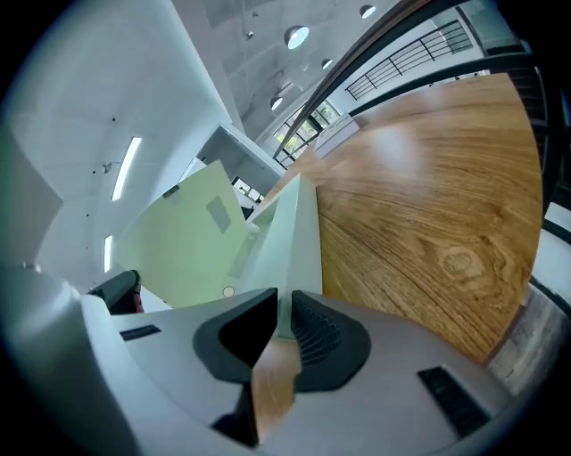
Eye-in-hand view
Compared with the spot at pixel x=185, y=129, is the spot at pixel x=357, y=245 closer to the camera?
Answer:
Yep
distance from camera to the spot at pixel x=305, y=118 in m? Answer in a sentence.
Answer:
Its depth is about 0.90 meters.
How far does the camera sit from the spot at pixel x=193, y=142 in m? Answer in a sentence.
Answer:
It's about 2.33 meters away.
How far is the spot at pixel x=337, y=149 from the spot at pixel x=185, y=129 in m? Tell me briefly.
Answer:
Approximately 3.51 meters.
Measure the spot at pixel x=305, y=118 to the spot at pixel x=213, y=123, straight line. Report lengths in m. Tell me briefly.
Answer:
Looks like 2.56 meters.
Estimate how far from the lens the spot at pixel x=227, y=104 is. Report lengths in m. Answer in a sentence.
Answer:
It's roughly 1.67 meters from the lens.
